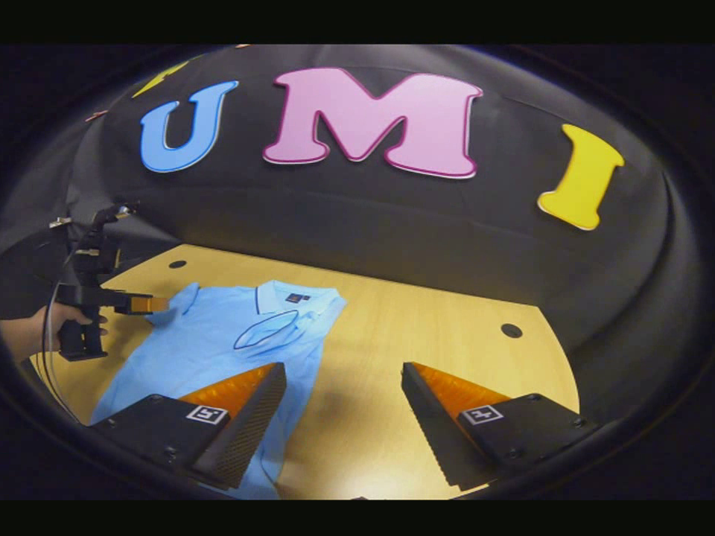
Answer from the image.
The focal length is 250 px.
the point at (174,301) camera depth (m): 0.376
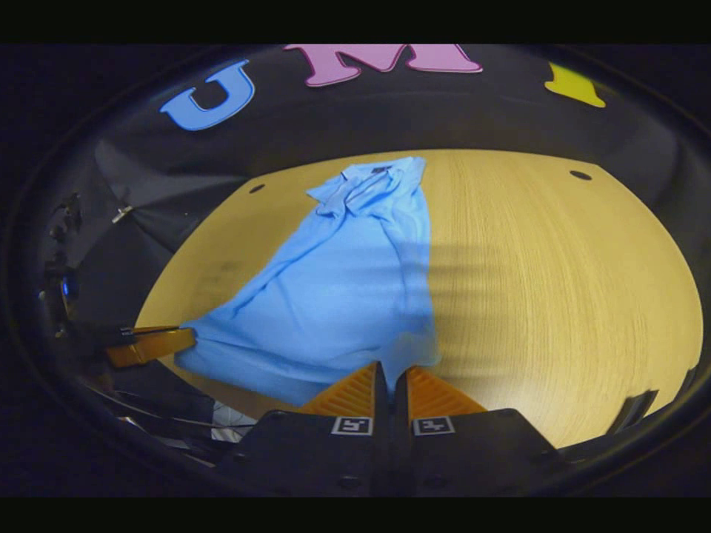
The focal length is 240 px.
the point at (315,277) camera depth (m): 0.319
